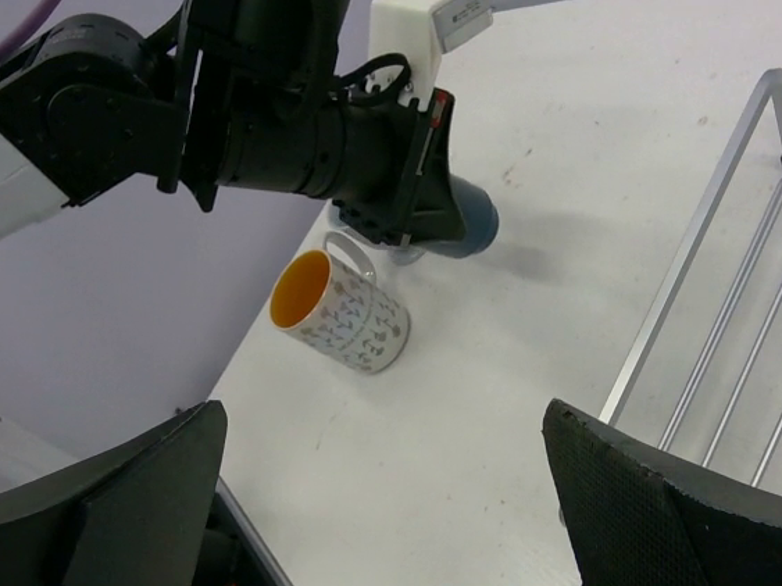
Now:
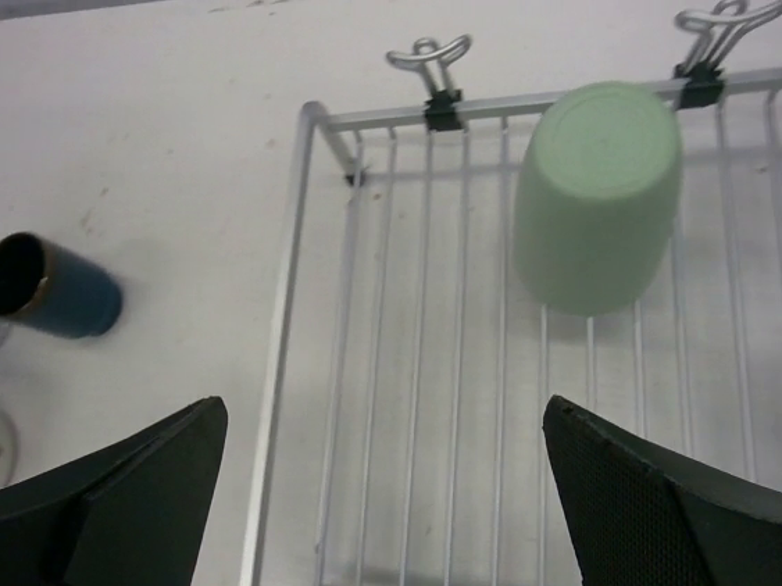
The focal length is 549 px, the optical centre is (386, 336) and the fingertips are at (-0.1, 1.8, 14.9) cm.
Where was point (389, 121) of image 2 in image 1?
out of view
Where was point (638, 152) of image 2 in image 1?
out of view
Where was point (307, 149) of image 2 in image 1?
[755, 118]
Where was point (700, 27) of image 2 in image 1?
out of view
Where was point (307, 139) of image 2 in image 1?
[759, 107]
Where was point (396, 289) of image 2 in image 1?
out of view
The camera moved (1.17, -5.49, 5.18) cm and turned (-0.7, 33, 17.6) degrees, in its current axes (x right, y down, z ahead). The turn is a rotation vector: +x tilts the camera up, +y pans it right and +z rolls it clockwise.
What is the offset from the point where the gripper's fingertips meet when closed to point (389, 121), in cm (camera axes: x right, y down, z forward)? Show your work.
Same point in image 1: out of view, so can't triangulate
Estimated depth ≈ 33.4 cm
Right of the camera = (x − centre x) × depth / focal length = (389 − 386) × 33.4 / 549 = 0.2 cm
Down from the camera = (y − centre y) × depth / focal length = (121 − 336) × 33.4 / 549 = -13.1 cm
From the fingertips = (right, down, depth) − fingertips = (0.2, -13.1, 33.4) − (-0.1, 1.8, 14.9) = (0.3, -14.9, 18.5) cm
If I closed now, would that point be between the fingertips? no
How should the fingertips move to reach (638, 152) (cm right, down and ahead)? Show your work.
Same point in image 1: out of view, so can't triangulate
Estimated depth ≈ 19.9 cm
Right of the camera ≈ 9.3 cm
Down from the camera ≈ -6.8 cm
From the fingertips = (right, down, depth) − fingertips = (9.3, -6.8, 19.9) − (-0.1, 1.8, 14.9) = (9.4, -8.6, 5.0) cm
If I closed now, would that point be between the fingertips? no
